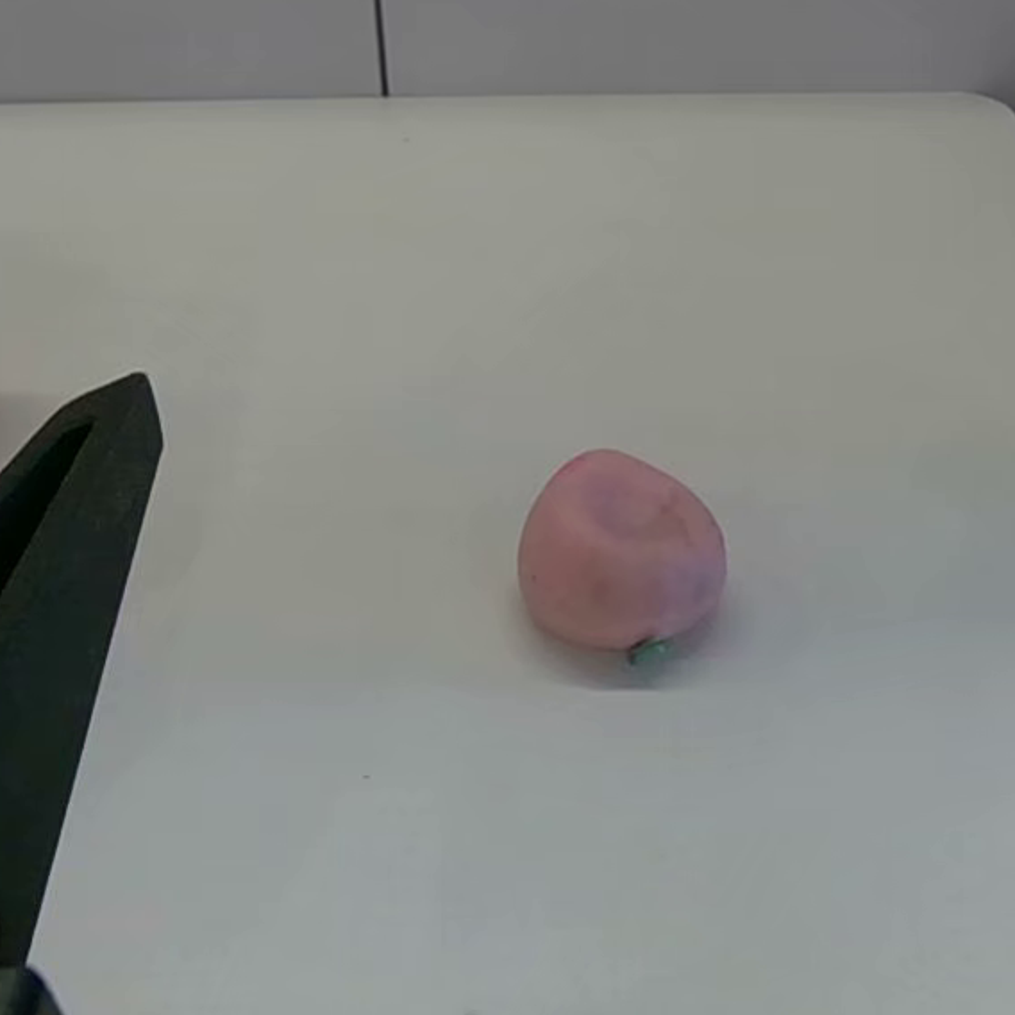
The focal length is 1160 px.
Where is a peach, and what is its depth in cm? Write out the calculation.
Location: (619, 538)
Edge pixels: (530, 514), (714, 606)
Span in pixels = √((714 − 530)² + (606 − 514)²) = 206 px
Physical span ≈ 5.8 cm
Depth = focal length × physical span ÷ span in pixels = 1160 × 5.8 ÷ 206 = 32.7 cm
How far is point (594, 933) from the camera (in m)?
0.276
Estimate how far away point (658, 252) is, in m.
0.538
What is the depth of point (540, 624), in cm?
34.0
